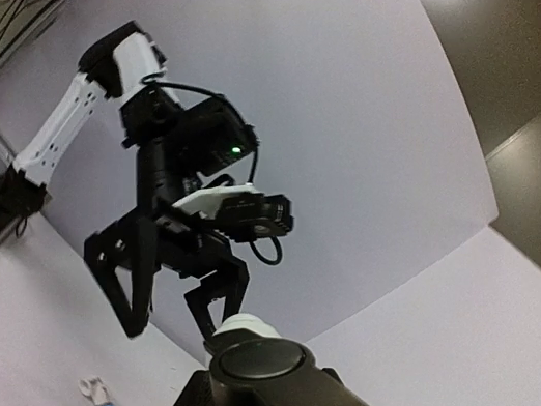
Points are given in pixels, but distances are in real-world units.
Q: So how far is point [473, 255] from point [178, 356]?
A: 854 millimeters
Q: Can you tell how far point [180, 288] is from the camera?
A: 853 millimeters
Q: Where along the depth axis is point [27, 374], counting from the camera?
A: 439 millimeters
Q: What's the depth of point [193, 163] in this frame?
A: 322 millimeters
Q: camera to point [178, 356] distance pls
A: 876 millimeters
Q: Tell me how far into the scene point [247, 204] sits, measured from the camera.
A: 253 millimeters
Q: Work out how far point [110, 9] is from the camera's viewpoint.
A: 584 millimeters
